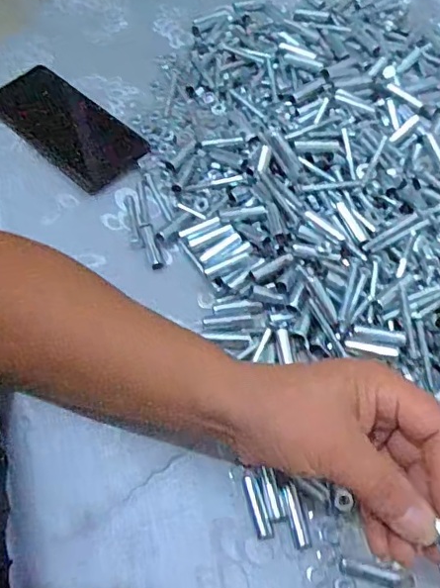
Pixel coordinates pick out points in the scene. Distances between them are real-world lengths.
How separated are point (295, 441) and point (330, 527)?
0.397ft

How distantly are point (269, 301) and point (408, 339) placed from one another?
109 mm

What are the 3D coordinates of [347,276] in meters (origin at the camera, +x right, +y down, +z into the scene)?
(0.102, -0.014, 0.444)

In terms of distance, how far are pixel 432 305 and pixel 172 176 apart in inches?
9.79

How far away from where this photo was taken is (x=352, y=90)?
531mm

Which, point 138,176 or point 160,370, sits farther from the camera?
point 138,176

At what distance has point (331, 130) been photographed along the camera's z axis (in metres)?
0.496

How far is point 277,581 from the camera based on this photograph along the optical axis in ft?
1.204

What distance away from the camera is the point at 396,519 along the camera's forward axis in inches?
11.01

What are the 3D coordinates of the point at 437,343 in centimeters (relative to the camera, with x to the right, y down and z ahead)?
(16.1, 3.6, 41.6)

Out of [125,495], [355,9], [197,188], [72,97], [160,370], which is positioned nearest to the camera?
[160,370]

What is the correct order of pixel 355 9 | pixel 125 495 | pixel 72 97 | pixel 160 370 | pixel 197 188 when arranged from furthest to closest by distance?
1. pixel 355 9
2. pixel 72 97
3. pixel 197 188
4. pixel 125 495
5. pixel 160 370

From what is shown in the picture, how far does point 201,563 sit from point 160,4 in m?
0.581

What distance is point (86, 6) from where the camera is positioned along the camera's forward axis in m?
0.632

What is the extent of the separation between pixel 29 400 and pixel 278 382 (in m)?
0.200

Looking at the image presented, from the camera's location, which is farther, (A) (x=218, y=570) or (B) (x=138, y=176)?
(B) (x=138, y=176)

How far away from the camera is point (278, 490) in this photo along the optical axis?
1.261 feet

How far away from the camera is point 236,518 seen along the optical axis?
383 mm

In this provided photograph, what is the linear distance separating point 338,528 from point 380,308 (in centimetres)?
16.0

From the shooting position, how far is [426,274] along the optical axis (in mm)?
438

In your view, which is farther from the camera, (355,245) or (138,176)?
(138,176)

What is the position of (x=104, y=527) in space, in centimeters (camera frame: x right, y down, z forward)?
(-8.0, 16.1, 38.5)

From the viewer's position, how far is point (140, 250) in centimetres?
47.2
